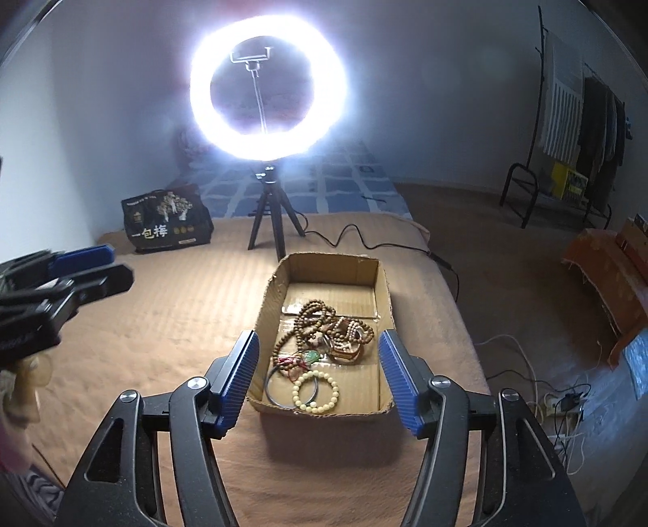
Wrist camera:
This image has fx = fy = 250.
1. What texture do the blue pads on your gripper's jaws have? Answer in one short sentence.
The blue pads have a ridged texture of fine parallel lines.
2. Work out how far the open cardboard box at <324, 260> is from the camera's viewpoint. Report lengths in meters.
0.427 m
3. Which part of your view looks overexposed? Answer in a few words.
The glowing ring light
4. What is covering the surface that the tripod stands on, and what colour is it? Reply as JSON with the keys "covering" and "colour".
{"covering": "cloth", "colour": "tan"}
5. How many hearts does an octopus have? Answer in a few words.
Three hearts
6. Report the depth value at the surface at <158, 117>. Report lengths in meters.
0.807 m
